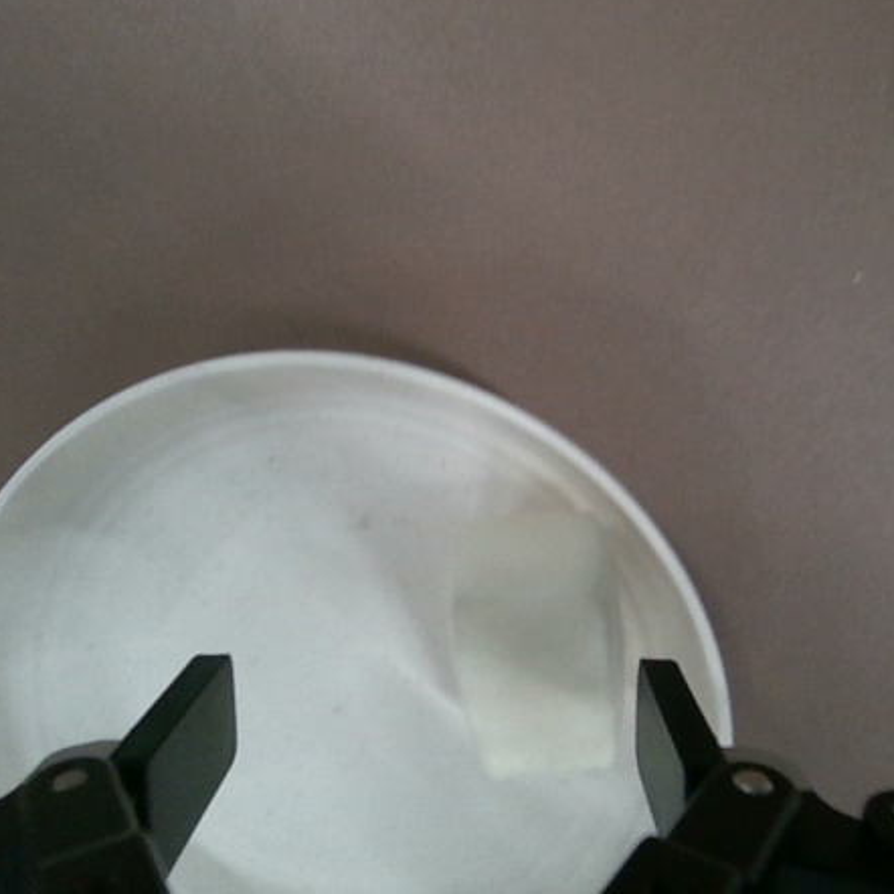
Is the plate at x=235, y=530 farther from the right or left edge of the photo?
right

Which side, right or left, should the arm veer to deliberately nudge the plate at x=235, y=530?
left

